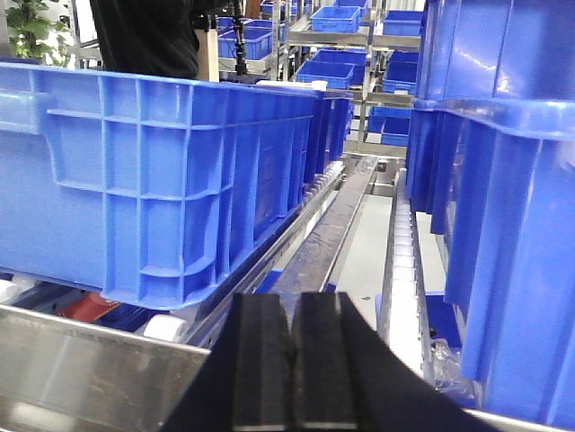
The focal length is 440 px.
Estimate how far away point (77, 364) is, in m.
0.27
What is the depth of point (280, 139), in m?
0.50
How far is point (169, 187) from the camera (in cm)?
30.3
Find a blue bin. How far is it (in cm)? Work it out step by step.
Location: (162, 180)
Endpoints: (153, 307), (174, 79)
Size in pixels = sqrt((174 - 153)^2 + (307 - 79)^2) = 229 px
Real size ≈ 16.1 cm
Distance from the camera = focal length * real size / size in pixels = 440 * 16.1 / 229 = 30.9 cm
